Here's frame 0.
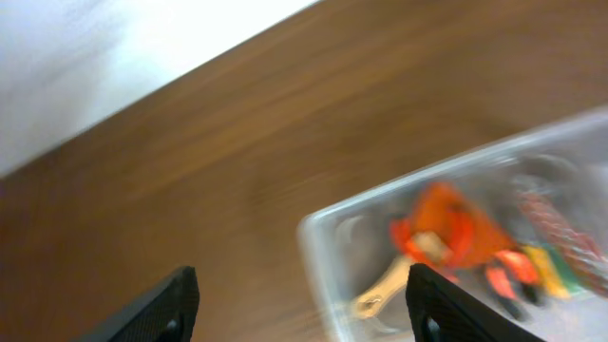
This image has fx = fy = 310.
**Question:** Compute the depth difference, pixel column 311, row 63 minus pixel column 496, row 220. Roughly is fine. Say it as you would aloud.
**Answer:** eight centimetres

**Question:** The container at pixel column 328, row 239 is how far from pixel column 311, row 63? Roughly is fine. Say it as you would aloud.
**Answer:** twenty-four centimetres

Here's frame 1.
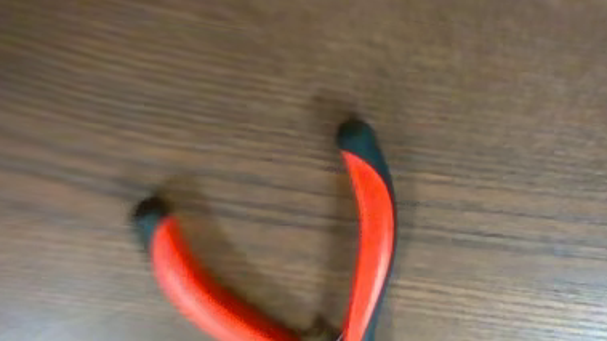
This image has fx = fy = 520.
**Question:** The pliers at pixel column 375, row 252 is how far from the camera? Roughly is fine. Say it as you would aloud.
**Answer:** fifteen centimetres

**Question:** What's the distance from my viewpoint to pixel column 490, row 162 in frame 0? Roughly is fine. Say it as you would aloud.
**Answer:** thirty-seven centimetres

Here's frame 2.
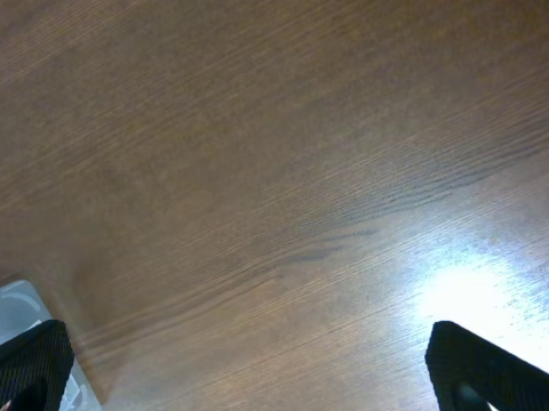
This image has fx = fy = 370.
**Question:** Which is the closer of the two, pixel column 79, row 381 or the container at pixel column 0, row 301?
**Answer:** the container at pixel column 0, row 301

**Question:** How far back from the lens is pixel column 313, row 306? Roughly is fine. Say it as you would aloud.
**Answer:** thirty-six centimetres

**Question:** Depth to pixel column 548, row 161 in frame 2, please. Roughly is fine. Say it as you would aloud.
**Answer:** thirty-five centimetres

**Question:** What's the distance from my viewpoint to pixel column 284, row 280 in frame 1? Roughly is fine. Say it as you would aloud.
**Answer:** seventeen centimetres

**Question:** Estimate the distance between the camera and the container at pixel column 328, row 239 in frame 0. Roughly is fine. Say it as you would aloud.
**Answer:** forty centimetres

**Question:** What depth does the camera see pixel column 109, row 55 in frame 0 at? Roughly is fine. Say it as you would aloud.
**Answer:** thirty-nine centimetres

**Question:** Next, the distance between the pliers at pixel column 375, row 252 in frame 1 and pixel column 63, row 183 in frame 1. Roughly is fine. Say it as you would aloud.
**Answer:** ten centimetres

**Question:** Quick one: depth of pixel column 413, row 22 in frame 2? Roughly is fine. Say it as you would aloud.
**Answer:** thirty-two centimetres

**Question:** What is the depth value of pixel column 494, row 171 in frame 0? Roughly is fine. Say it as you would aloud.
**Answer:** thirty-six centimetres

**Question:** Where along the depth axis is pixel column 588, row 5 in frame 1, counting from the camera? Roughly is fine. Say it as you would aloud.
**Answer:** sixteen centimetres

